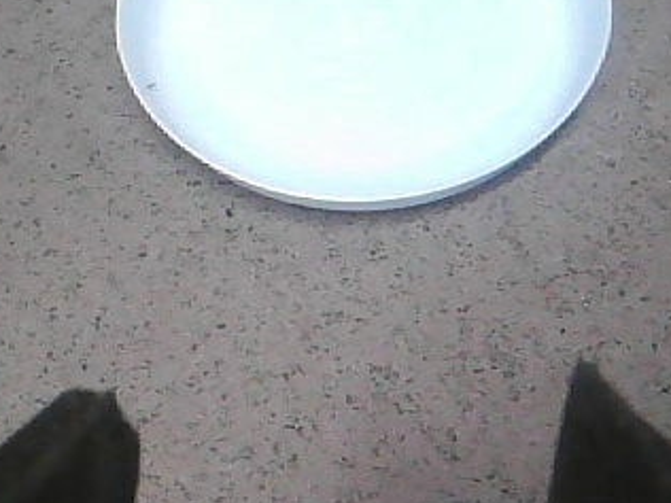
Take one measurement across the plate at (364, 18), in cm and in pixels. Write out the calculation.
True size: about 18.3 cm
Edge pixels: (115, 21), (610, 21)
Apparent size = 610 - 115 = 495 px
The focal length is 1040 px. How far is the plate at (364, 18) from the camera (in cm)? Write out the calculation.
Distance from the camera = focal length * true size / apparent size = 1040 * 18.3 / 495 = 38.4 cm
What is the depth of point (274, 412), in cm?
32.4
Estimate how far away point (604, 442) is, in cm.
10.9
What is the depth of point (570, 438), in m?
0.120
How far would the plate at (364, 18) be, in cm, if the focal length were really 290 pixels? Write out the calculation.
Distance from the camera = focal length * true size / apparent size = 290 * 18.3 / 495 = 10.7 cm
